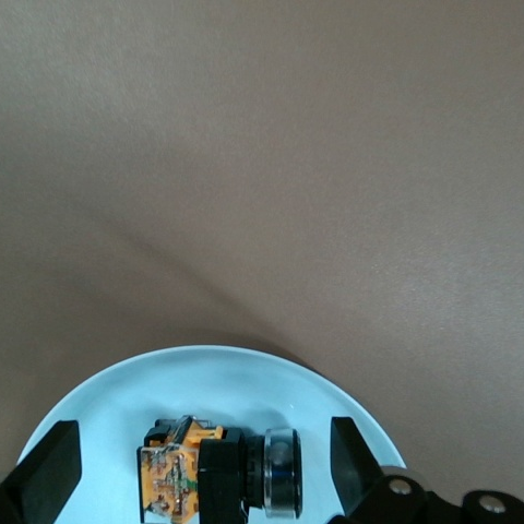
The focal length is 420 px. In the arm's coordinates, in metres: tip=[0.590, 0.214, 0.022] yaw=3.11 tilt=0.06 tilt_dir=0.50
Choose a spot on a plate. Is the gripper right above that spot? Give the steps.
Plate: at (242, 383)
Spot straight below the gripper: (215, 395)
Offset right in the picture ≈ 0.013 m
Offset up in the picture ≈ 0.005 m
Picture right, in the arm's axes = (cos(yaw), sin(yaw)) = (cos(3.11), sin(3.11)) = (-1.000, 0.032)
Picture up, in the arm's axes = (-sin(yaw), cos(yaw)) = (-0.032, -1.000)
Move = offset right * picture right + offset up * picture up = 0.013 * (-1.000, 0.032) + 0.005 * (-0.032, -1.000) = (-0.013, -0.005) m
Goal = tip + move = (0.590, 0.214) + (-0.013, -0.005) = (0.577, 0.209) m
Length of the move = sqrt((-0.013)^2 + (-0.005)^2) = 0.014 m
Lined up (within 0.02 m)? 0.014 < 0.02, so yes
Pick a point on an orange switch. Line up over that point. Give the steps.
Orange switch: at (222, 476)
Spot straight below the gripper: (215, 395)
Offset right in the picture ≈ 0.006 m
Offset up in the picture ≈ -0.021 m
Picture right, in the arm's axes = (cos(yaw), sin(yaw)) = (cos(3.11), sin(3.11)) = (-1.000, 0.032)
Picture up, in the arm's axes = (-sin(yaw), cos(yaw)) = (-0.032, -1.000)
Move = offset right * picture right + offset up * picture up = 0.006 * (-1.000, 0.032) + (-0.021) * (-0.032, -1.000) = (-0.005, 0.021) m
Goal = tip + move = (0.590, 0.214) + (-0.005, 0.021) = (0.585, 0.235) m
Length of the move = sqrt((-0.005)^2 + 0.021^2) = 0.022 m
Lined up before the move (within 0.02 m)? 0.022 >= 0.02, so no
